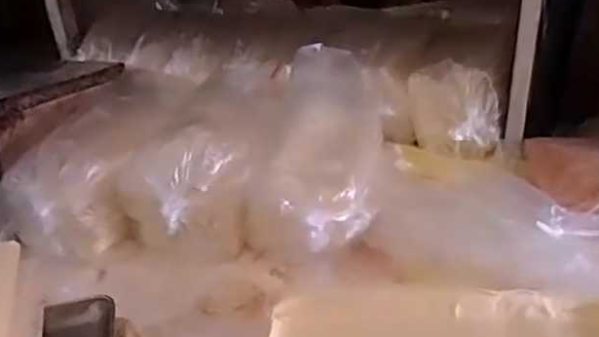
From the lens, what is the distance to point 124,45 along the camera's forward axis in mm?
1036

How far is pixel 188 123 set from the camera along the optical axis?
2.617 feet

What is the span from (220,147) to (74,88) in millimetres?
286

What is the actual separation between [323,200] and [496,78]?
35.1 centimetres

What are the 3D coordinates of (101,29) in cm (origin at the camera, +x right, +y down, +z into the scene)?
(-32.2, -22.7, 104.3)

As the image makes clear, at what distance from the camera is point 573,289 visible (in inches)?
25.20

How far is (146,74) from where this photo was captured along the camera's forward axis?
983mm

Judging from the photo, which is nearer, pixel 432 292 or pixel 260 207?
pixel 432 292

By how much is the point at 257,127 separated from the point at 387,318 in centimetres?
36.0

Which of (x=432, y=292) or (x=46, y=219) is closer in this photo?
(x=432, y=292)

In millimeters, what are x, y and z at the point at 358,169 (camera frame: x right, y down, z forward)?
(70, 2, 745)

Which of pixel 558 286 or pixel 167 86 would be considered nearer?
pixel 558 286

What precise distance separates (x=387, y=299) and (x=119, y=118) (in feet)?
1.490

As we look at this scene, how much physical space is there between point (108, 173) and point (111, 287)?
0.455 ft

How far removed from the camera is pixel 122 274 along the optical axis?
788 mm

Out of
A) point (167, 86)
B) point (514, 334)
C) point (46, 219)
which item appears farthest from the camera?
point (167, 86)

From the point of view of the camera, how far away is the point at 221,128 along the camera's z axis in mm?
838

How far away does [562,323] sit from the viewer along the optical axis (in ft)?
1.948

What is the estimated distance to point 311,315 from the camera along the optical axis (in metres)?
0.617

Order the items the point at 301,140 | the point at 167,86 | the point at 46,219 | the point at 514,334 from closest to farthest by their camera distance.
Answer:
1. the point at 514,334
2. the point at 46,219
3. the point at 301,140
4. the point at 167,86

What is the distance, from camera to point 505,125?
35.02 inches

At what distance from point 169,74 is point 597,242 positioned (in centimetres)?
65.0

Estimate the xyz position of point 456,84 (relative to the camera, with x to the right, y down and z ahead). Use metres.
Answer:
(0.224, -0.120, 0.900)
